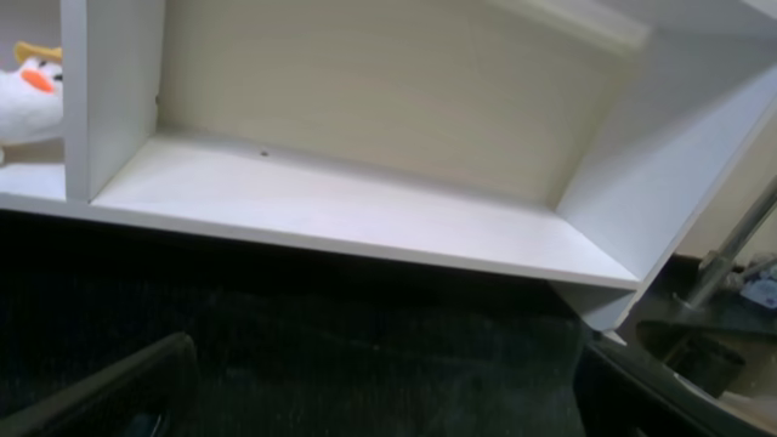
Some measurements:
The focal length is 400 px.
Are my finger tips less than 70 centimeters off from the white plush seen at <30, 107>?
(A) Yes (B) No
(A) Yes
